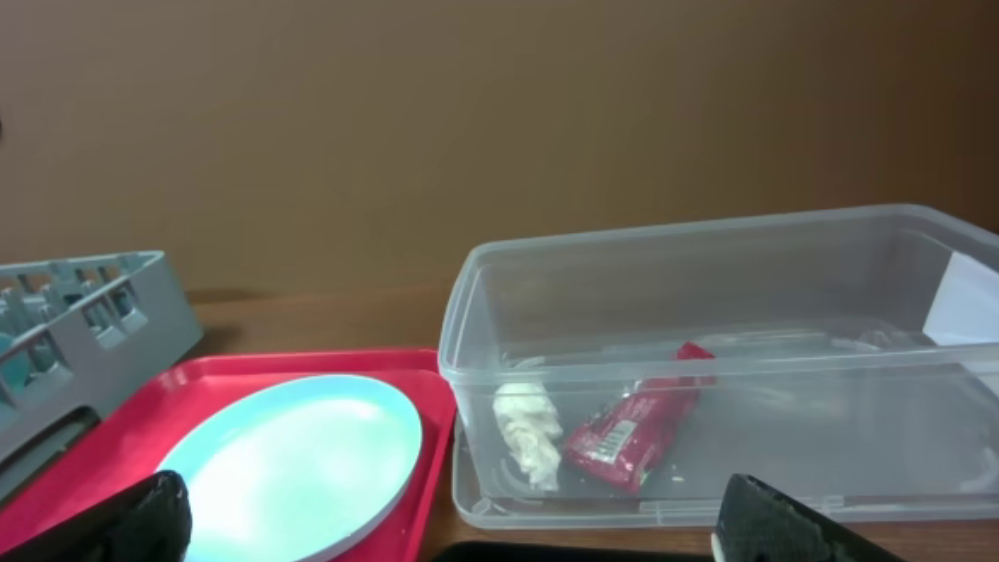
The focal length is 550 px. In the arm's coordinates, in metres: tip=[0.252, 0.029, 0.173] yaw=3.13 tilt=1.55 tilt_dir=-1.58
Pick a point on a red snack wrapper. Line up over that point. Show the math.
Red snack wrapper: at (616, 448)
Spot straight below the gripper: below the picture
Gap right in the picture ≈ 0.064 m
Gap up in the picture ≈ 0.156 m
Picture right, in the arm's axes = (cos(yaw), sin(yaw)) = (cos(3.13), sin(3.13)) = (-1.000, 0.012)
Picture up, in the arm's axes = (-sin(yaw), cos(yaw)) = (-0.012, -1.000)
Move = gap right · picture right + gap up · picture up = 0.064 · (-1.000, 0.012) + 0.156 · (-0.012, -1.000) = (-0.066, -0.155) m
Target = tip + move = (0.252, 0.029) + (-0.066, -0.155) = (0.186, -0.126) m
Length of the move = √((-0.066)² + (-0.155)²) = 0.168 m
Lined up before moving (within 0.02 m)? 0.168 ≥ 0.02, so no
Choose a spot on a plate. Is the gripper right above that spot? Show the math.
Plate: at (295, 465)
Spot straight below the gripper: below the picture
Gap right in the picture ≈ -0.142 m
Gap up in the picture ≈ 0.224 m
Picture right, in the arm's axes = (cos(yaw), sin(yaw)) = (cos(3.13), sin(3.13)) = (-1.000, 0.012)
Picture up, in the arm's axes = (-sin(yaw), cos(yaw)) = (-0.012, -1.000)
Move = gap right · picture right + gap up · picture up = -0.142 · (-1.000, 0.012) + 0.224 · (-0.012, -1.000) = (0.139, -0.226) m
Target = tip + move = (0.252, 0.029) + (0.139, -0.226) = (0.391, -0.197) m
Length of the move = √(0.139² + (-0.226)²) = 0.265 m
Lined up (within 0.02 m)? 0.265 ≥ 0.02, so no
